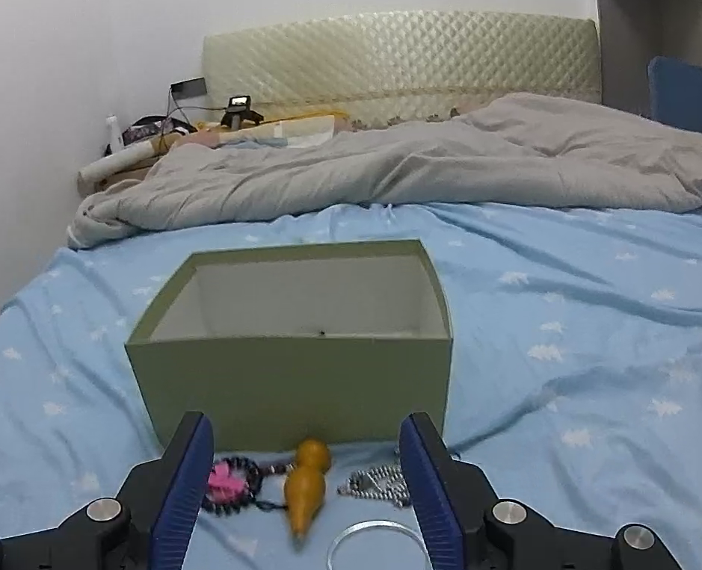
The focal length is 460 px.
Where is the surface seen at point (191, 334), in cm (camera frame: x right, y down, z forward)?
(-16.1, 5.0, 44.5)

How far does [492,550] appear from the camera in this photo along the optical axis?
0.066 meters

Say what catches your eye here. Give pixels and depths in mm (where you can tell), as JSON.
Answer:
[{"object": "pink tassel", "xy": [229, 482], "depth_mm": 306}, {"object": "orange gourd pendant", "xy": [304, 488], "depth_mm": 280}, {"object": "open pale-green box", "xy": [297, 397], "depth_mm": 321}, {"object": "silver bangle", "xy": [374, 559]}, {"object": "silver chain", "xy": [374, 485]}]

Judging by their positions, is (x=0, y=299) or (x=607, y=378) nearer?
(x=607, y=378)

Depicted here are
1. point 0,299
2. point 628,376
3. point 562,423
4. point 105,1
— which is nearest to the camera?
point 562,423

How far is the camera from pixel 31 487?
0.292 metres

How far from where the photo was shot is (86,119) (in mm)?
1530

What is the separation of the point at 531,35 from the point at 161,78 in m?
1.639

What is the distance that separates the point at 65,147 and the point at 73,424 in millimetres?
1447

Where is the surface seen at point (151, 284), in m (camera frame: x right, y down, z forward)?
(-0.306, -0.003, 0.661)

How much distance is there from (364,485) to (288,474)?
0.191 feet

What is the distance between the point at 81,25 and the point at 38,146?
628mm

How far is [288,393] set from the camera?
0.320m

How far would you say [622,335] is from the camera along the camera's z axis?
1.465ft

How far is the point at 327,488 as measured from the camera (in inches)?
12.18

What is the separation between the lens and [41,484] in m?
0.296

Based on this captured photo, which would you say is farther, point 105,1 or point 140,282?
point 105,1

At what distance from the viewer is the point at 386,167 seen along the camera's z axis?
863mm
